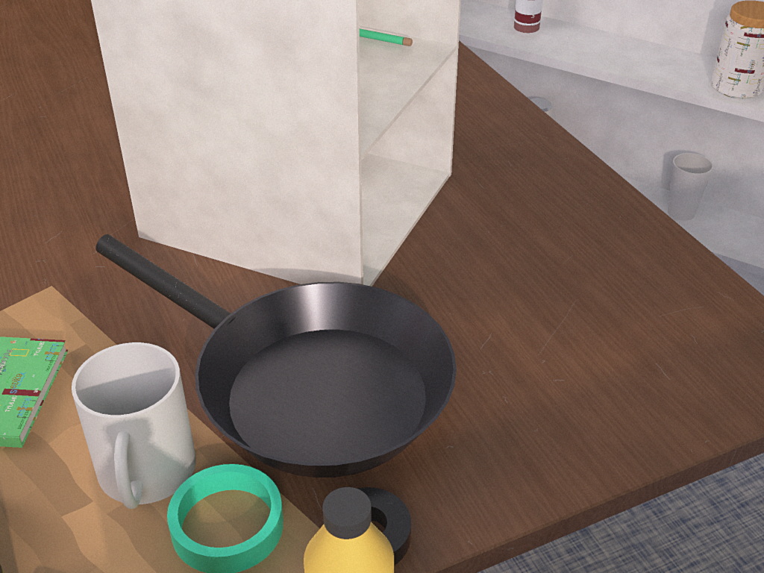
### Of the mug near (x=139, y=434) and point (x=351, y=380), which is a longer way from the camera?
point (x=351, y=380)

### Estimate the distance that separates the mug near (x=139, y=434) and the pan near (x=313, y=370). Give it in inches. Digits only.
8.5

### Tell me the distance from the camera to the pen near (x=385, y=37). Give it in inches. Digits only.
43.2

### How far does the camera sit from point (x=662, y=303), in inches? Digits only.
40.2

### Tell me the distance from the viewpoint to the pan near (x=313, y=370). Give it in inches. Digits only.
36.9

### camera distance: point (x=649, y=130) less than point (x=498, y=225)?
no

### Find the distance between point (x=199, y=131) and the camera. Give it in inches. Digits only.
38.3

